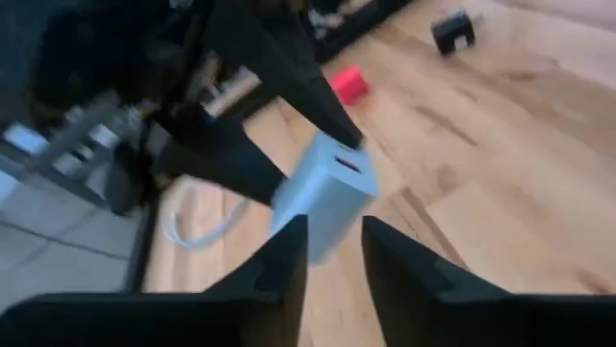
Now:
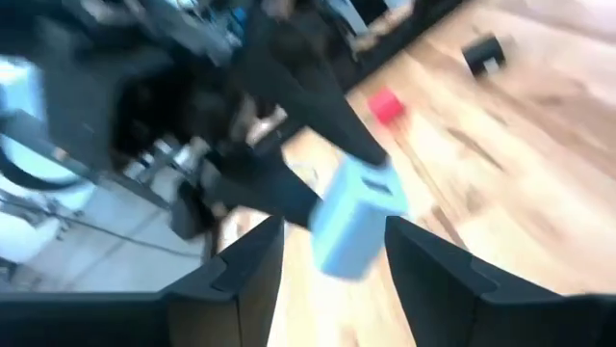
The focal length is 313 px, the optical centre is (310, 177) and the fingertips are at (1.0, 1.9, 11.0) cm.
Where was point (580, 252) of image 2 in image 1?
[568, 230]
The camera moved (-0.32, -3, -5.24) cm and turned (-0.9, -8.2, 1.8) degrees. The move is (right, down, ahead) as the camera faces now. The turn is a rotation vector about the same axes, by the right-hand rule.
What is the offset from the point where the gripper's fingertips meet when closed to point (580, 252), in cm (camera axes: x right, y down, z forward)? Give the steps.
In image 1: (568, 230)
Lens distortion: small
Without the rotation = (568, 230) rotated by (0.9, 8.2, -1.8) degrees = (655, 222)
Disparity in x = 655 - 580 = 75 px
Pixels from centre = 655 - 310 = 345 px
Depth = (focal length * move right - pixels from centre * move ahead) / disparity = (313 * (-0.32) - 345 * (-5.24)) / 75 = (-100.16 - (-1807.8)) / 75 = 1707.64 / 75 = 22.8 cm
Right of the camera ≈ 20.0 cm
Down from the camera ≈ 5.5 cm
From the fingertips = (right, down, depth) - fingertips = (20.0, 5.5, 22.8) - (1.0, 1.9, 11.0) = (19.0, 3.6, 11.8) cm
Would closing now pinch that exact spot? no
